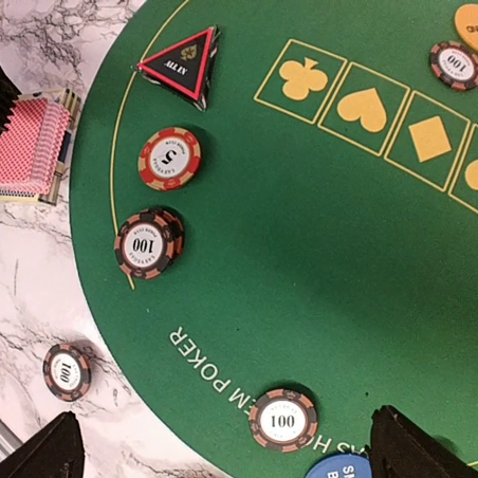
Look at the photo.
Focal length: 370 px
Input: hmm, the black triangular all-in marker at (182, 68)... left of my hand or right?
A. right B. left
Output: B.
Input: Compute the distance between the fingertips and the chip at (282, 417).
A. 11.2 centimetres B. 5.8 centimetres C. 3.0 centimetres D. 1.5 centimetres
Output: A.
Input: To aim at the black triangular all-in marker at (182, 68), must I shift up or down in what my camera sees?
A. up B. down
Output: A.
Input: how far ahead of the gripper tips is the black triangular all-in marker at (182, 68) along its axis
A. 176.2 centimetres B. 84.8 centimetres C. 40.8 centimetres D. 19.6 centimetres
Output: D.
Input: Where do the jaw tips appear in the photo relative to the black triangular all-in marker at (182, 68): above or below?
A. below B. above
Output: A.
